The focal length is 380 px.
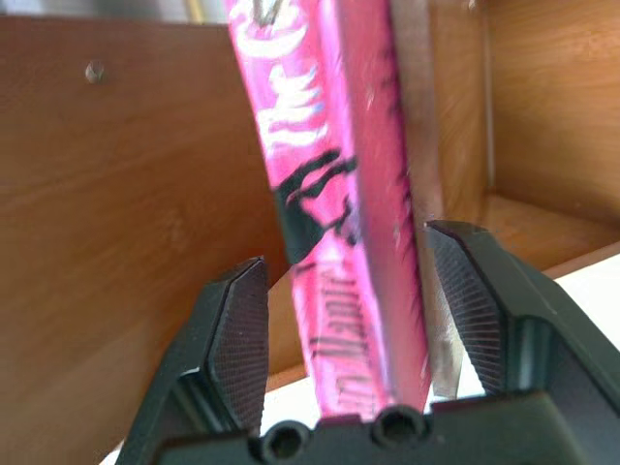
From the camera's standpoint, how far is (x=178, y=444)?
60mm

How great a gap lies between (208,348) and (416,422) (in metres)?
0.038

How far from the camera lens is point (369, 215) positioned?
10.3 cm

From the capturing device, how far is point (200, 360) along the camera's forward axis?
0.221 feet

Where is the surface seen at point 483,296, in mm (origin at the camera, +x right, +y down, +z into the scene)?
(33, 12, 72)

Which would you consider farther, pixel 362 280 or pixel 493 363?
pixel 362 280

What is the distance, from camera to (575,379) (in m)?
0.061

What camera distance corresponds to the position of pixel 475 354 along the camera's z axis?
0.079 metres

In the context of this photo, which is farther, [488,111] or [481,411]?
[488,111]

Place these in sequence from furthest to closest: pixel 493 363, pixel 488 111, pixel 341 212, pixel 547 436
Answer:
pixel 488 111 → pixel 341 212 → pixel 493 363 → pixel 547 436

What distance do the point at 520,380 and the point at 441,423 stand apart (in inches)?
0.89

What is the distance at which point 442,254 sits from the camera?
103mm

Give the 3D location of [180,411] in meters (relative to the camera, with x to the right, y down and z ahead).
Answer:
(-0.023, 0.031, 0.066)

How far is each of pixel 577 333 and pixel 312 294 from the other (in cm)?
6.6

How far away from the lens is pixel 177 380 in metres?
0.065

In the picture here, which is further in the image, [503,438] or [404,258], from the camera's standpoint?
[404,258]

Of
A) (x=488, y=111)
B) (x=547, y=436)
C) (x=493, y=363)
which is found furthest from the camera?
(x=488, y=111)

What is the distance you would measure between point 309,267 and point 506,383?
56mm

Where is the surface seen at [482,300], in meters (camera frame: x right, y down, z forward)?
(0.033, 0.013, 0.072)

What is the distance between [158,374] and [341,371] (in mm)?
65

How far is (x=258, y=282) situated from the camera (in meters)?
0.114

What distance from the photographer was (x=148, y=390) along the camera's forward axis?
0.214ft

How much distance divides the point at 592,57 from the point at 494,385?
0.288m
